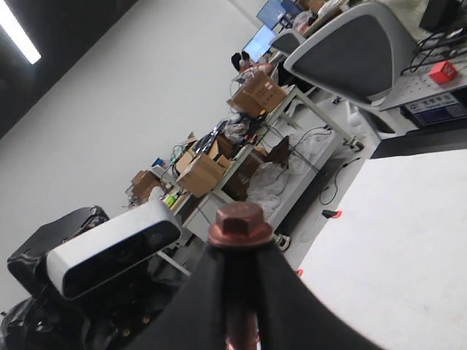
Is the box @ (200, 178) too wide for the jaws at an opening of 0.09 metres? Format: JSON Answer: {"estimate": true}
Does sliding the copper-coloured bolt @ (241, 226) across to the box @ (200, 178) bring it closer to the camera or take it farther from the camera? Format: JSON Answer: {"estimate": "farther"}
